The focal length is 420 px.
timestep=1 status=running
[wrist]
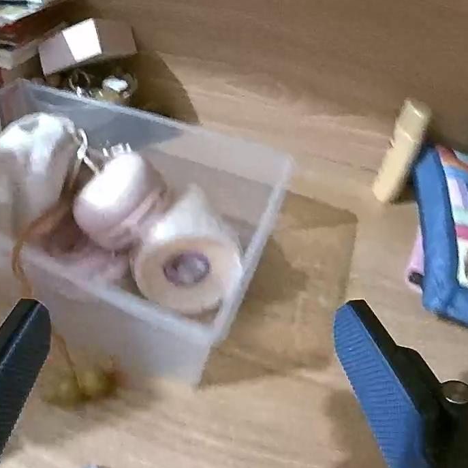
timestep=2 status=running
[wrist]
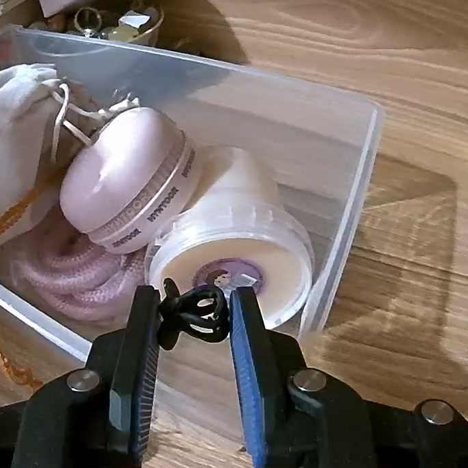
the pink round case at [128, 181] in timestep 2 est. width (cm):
5.7
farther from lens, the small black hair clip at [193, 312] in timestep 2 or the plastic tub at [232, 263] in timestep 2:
plastic tub
